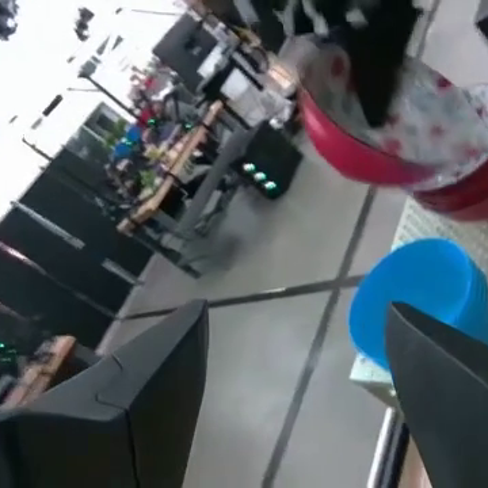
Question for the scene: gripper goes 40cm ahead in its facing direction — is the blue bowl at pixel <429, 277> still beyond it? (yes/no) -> no
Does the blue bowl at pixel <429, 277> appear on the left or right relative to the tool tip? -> right
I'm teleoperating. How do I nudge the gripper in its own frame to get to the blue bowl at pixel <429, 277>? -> right 14.1cm, down 10.9cm, forward 27.7cm
